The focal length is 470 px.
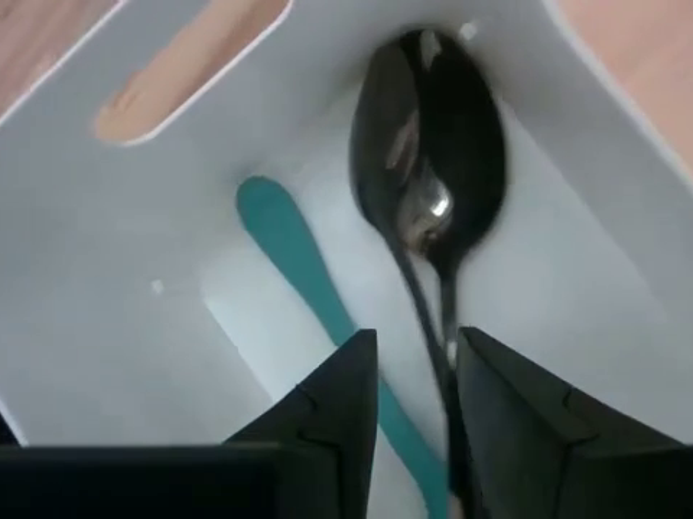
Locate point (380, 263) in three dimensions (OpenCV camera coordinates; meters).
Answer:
(0.012, 0.001, 0.157)

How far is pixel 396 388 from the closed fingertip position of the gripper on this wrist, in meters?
0.053

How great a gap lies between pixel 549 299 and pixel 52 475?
0.138 meters

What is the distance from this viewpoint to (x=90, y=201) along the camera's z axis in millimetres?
132

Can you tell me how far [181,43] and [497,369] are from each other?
16.5cm

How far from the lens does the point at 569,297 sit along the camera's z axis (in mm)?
142

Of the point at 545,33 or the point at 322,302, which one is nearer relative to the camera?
the point at 545,33

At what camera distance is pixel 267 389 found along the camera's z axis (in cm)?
16.7

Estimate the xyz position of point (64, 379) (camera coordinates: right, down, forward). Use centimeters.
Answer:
(-6.7, 2.9, 11.6)

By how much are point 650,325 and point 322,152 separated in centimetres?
11.9

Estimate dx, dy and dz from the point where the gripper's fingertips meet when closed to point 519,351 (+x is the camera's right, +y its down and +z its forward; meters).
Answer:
(0.038, 0.009, 0.038)

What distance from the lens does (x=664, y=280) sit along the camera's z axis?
0.133 metres

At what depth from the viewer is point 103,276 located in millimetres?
143

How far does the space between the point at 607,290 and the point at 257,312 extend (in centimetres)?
11.6

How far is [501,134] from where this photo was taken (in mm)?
143

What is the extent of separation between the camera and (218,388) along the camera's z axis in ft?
0.510

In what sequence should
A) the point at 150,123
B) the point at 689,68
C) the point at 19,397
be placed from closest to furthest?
the point at 19,397 < the point at 689,68 < the point at 150,123

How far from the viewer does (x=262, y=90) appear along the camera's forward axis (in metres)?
0.139

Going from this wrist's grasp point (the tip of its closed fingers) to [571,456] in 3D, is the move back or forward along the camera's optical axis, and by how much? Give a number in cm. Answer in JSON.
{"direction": "back", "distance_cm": 5.4}

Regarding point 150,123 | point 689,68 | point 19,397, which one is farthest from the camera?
point 150,123

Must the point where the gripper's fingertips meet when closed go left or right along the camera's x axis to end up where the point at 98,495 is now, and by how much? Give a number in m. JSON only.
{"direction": "left", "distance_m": 0.037}

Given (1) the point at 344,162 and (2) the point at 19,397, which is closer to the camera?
(2) the point at 19,397

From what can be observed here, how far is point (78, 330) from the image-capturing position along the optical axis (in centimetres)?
12.8

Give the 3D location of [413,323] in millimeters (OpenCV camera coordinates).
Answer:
(22, 21, 154)

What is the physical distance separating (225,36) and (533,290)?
5.53 inches

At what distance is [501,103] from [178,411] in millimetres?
136

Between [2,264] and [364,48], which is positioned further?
[364,48]
